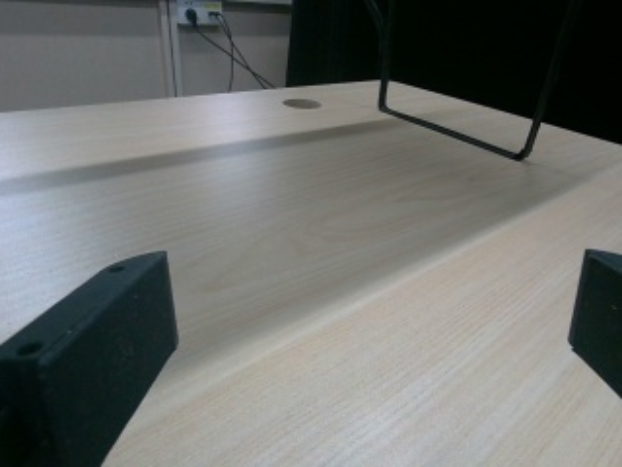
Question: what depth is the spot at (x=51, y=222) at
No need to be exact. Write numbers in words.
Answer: nine inches

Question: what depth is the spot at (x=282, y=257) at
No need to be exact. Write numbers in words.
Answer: nine inches

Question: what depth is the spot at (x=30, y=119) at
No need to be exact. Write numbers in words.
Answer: fifteen inches

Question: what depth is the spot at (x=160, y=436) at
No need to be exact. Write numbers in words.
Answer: five inches

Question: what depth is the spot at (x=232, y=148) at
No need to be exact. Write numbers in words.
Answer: fourteen inches

